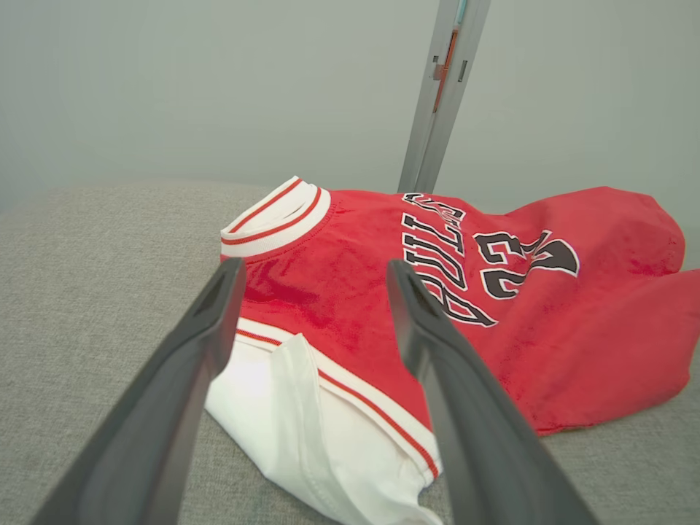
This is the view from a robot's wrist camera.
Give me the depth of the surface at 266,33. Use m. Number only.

0.564

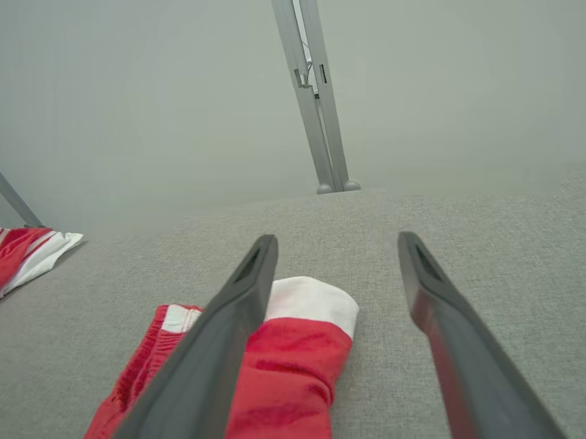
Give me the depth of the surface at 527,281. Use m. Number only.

0.211

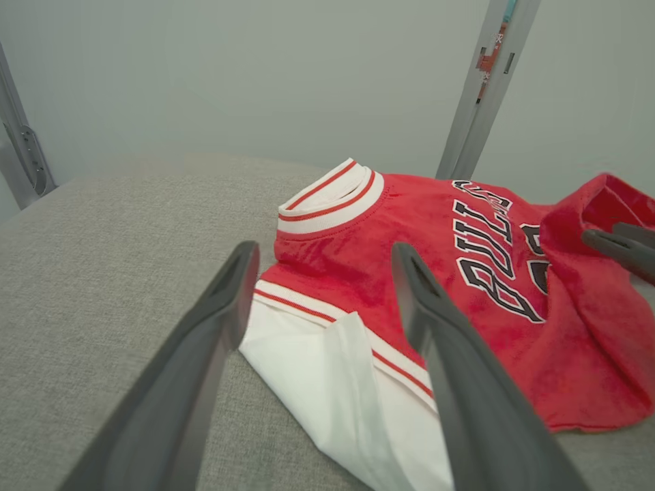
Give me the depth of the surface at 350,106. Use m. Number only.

0.645

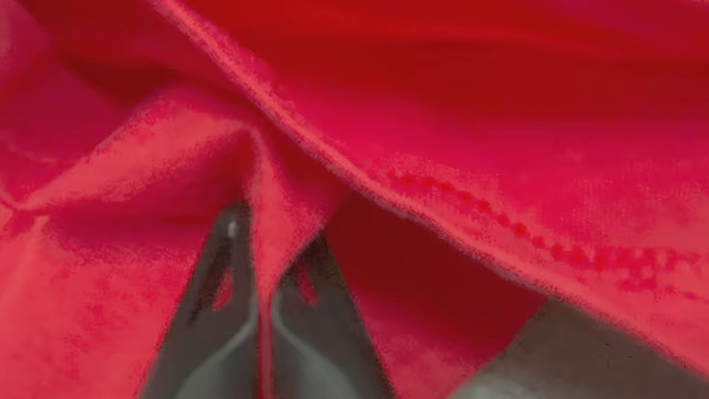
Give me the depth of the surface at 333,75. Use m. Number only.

0.101

